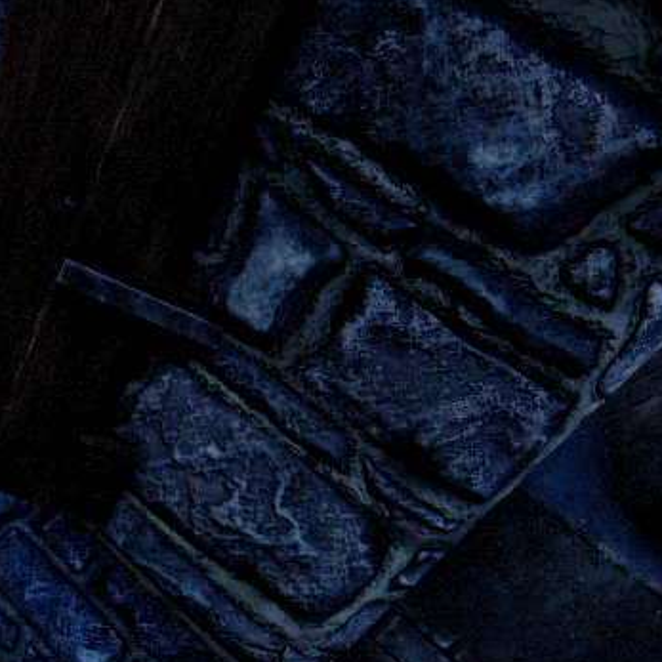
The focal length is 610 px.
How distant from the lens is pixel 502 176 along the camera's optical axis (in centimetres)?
123

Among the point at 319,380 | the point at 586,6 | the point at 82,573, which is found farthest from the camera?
the point at 82,573

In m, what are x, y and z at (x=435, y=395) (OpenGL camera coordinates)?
(0.22, -0.14, -1.40)

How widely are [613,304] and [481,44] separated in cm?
55

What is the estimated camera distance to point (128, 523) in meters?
1.87

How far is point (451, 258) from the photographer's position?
51.6 inches

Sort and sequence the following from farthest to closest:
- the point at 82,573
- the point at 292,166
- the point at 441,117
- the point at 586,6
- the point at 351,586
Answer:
the point at 82,573 → the point at 351,586 → the point at 292,166 → the point at 441,117 → the point at 586,6

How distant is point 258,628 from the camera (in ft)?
5.83

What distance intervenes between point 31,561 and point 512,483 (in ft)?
4.74

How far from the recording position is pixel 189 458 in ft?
5.60

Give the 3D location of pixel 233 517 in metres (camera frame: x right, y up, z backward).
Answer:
(-0.28, -0.53, -1.70)

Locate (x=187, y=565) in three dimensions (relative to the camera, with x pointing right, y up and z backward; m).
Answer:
(-0.44, -0.71, -1.82)

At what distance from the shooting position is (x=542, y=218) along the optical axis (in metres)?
1.23

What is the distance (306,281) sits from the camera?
1435 millimetres

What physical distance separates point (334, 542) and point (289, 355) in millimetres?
506

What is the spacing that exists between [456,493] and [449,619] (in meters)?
0.66

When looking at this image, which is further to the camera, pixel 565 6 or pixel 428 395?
pixel 428 395

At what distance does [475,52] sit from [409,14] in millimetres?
151

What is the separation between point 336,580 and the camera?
1.64 metres

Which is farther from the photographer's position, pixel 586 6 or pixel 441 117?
pixel 441 117

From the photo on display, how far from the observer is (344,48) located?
127 centimetres

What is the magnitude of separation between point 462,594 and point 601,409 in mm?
1176

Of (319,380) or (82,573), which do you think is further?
(82,573)
